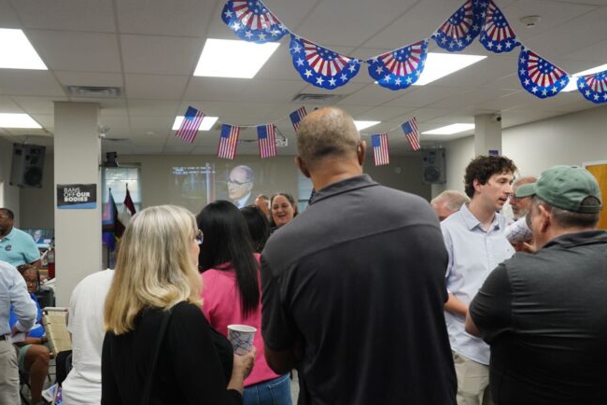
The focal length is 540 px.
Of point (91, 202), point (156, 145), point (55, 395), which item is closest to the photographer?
point (55, 395)

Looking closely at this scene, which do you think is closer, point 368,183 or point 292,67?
point 368,183

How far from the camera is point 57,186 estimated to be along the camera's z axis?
6281 mm

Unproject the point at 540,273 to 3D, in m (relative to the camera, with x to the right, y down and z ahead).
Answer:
(0.58, 0.18, 1.34)

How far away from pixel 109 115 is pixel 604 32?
5.73 meters

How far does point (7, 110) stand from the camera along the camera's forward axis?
6751 mm

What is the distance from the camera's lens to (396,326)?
3.76ft

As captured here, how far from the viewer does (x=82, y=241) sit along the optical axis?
641cm

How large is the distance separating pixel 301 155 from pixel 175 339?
0.55 metres

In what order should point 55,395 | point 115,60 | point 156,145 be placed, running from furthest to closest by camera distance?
point 156,145 → point 115,60 → point 55,395

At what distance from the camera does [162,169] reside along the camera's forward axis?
41.3 feet

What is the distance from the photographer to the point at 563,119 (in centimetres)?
797

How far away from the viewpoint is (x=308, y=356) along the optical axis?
1.20 metres

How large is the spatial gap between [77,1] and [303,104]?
142 inches

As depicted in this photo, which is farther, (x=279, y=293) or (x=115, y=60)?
(x=115, y=60)

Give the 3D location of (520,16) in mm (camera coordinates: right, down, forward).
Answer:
(1504, -1290, 3760)

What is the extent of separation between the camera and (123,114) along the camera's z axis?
7129 millimetres

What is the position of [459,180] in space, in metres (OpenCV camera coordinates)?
(2.96, -0.42, 10.30)

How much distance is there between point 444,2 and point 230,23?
1423mm

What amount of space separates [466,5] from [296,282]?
284 centimetres

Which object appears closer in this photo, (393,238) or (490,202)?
(393,238)

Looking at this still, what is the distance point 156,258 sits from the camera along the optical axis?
4.81ft

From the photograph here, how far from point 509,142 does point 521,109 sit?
5.68 ft
